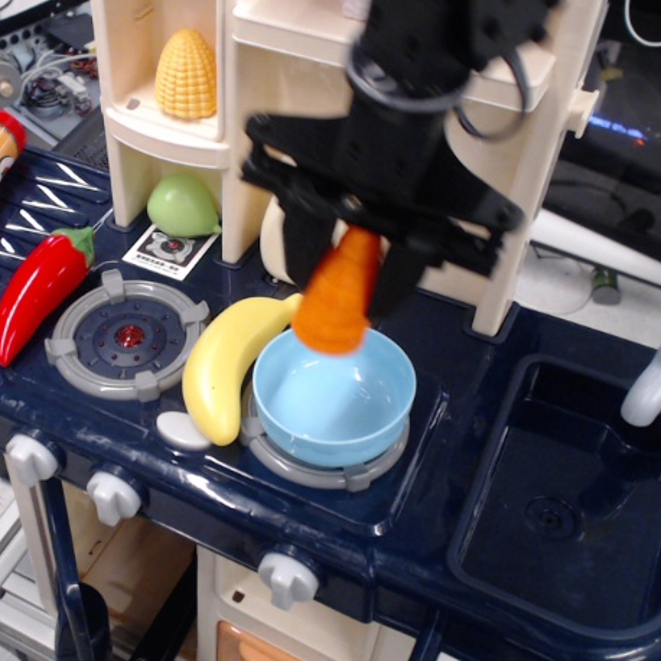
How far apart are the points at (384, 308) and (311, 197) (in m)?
0.056
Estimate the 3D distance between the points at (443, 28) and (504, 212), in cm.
7.9
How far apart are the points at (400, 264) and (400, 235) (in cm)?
1.2
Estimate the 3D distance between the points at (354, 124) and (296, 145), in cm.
3.0
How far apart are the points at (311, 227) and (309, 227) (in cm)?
0.1
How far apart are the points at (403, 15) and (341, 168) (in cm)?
6.3
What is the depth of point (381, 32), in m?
0.264
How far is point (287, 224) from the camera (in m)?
0.332
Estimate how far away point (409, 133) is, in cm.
28.1
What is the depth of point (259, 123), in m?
0.318
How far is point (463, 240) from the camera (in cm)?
31.7
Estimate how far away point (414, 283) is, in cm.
32.6
